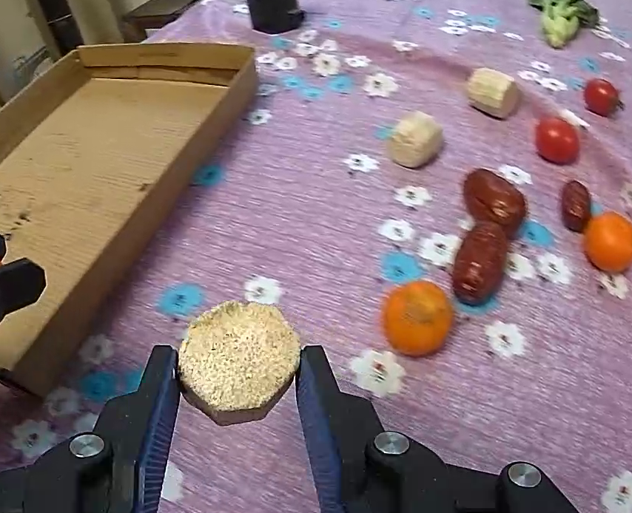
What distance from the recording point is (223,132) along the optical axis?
0.314 metres

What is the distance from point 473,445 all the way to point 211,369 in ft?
0.407

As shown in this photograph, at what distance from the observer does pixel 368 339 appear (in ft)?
0.691

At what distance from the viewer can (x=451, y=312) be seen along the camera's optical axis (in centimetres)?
19.3

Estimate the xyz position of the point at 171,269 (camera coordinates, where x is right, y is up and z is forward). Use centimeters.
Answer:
(-8.1, -0.8, 24.7)

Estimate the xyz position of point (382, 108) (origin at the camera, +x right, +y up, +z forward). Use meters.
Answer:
(0.053, 0.111, 0.330)

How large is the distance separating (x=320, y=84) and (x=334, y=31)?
11.3 centimetres

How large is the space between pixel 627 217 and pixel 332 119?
0.220 meters

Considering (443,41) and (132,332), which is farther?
(443,41)

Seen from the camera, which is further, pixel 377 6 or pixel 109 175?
pixel 377 6

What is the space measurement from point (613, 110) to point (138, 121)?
38.8 cm

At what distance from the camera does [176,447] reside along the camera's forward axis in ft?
0.593

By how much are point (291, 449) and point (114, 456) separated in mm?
117

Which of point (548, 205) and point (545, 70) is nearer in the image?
point (548, 205)

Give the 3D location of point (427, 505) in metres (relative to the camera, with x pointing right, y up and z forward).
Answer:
(0.020, -0.041, 0.066)

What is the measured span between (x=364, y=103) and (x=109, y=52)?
0.248 meters

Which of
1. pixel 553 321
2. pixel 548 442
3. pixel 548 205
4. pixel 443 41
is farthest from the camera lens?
pixel 443 41

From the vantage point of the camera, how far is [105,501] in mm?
65

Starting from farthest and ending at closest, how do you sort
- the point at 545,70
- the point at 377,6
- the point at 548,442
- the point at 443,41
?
the point at 377,6 → the point at 443,41 → the point at 545,70 → the point at 548,442

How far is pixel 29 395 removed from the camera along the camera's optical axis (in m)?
0.196

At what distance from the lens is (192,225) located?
0.880 feet

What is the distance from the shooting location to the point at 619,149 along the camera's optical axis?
0.918ft

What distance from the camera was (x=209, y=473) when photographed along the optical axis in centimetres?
17.3
